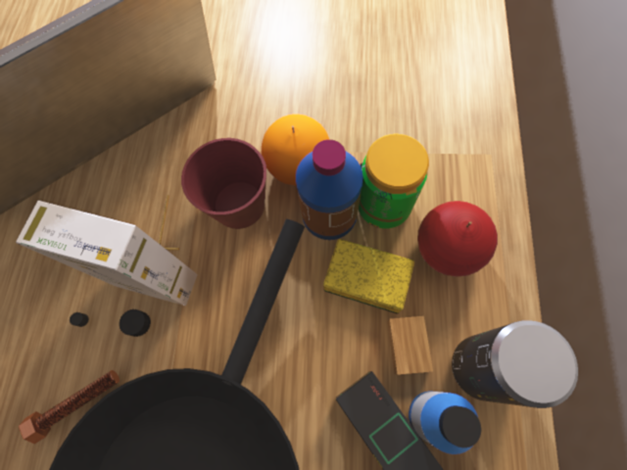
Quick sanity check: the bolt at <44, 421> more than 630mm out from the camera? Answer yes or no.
No
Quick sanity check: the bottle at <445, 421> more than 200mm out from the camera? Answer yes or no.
Yes
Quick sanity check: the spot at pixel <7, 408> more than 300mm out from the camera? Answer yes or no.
Yes
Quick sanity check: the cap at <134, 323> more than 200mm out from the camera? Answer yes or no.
Yes
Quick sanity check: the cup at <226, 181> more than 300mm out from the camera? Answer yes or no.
Yes
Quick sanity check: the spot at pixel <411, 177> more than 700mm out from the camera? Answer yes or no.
No
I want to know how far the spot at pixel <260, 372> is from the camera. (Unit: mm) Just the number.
442
